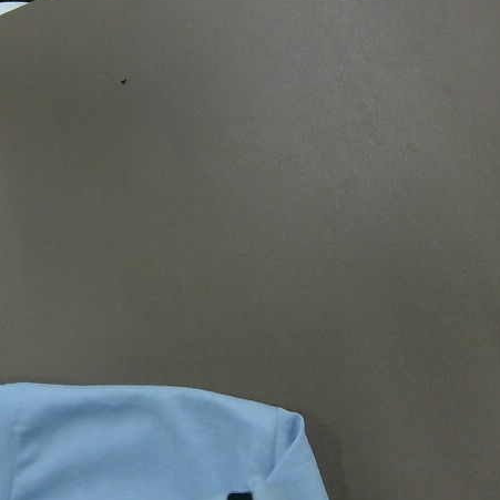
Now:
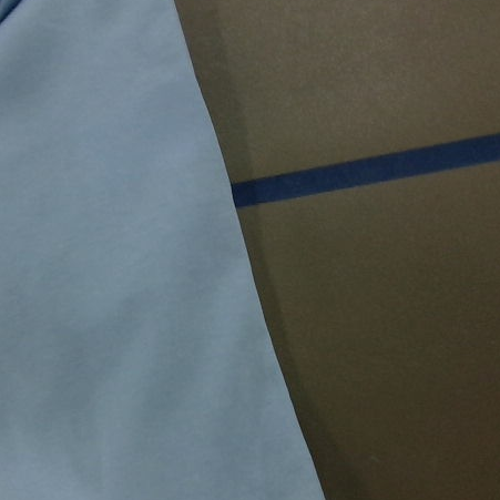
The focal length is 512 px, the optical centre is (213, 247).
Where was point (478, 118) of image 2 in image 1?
out of view
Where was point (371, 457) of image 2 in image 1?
out of view
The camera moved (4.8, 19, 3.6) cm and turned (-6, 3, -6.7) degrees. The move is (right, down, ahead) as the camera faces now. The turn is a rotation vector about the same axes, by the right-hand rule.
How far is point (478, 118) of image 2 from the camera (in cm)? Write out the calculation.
Same point in image 1: out of view, so can't triangulate
Depth by eye ≈ 18.6 cm
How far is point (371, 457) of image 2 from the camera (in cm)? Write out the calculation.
Same point in image 1: out of view, so can't triangulate
Depth by eye ≈ 17.8 cm
